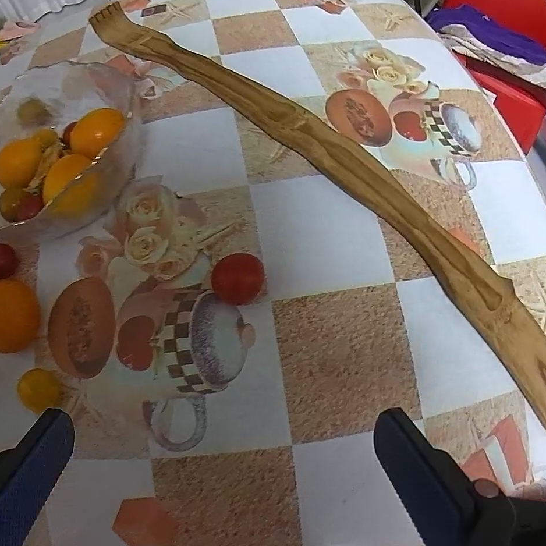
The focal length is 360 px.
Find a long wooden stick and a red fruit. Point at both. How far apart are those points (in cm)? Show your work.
Long wooden stick: pixel (485, 297), depth ~ 13.8 cm
Red fruit: pixel (238, 276), depth ~ 15.3 cm
Offset in the image plane ~ 11.9 cm
Depth offset = 15.3 - 13.8 = 1.5 cm
Total distance = sqrt(offset in the image plane**2 + depth offset**2) = sqrt(11.9**2 + 1.5**2) = 12.0 cm
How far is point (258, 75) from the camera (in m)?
0.208
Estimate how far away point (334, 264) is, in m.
0.164
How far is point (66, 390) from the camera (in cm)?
16.5
